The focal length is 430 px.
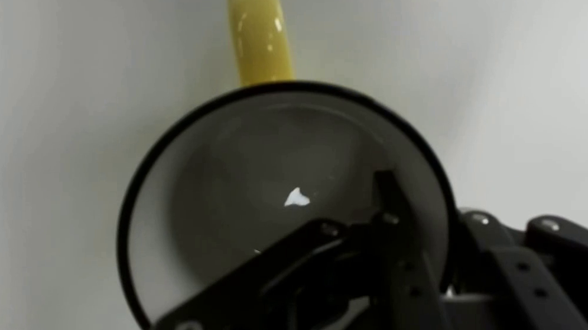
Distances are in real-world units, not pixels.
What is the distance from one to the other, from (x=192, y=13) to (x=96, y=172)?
82mm

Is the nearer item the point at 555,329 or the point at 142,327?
the point at 555,329

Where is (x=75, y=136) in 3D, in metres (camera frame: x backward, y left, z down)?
(-0.196, 0.094, -0.013)

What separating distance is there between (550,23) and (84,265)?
0.797ft

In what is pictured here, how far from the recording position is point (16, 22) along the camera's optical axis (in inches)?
7.25

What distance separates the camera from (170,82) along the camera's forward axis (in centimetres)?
19.2

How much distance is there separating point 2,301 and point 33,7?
13.4 cm

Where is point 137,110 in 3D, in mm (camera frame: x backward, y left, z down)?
(-194, 68, -24)

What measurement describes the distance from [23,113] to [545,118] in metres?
0.236

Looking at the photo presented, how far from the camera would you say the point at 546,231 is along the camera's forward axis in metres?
0.116

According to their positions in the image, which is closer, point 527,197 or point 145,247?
point 145,247

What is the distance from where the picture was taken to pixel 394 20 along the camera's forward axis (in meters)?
0.188

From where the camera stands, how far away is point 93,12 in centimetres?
18.4

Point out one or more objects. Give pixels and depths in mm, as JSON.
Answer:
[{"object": "handle", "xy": [260, 34], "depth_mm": 175}]

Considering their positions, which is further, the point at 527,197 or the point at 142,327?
the point at 527,197

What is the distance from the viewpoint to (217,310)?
9.3 cm

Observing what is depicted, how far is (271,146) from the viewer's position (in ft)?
0.602

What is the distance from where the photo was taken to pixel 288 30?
7.38 inches
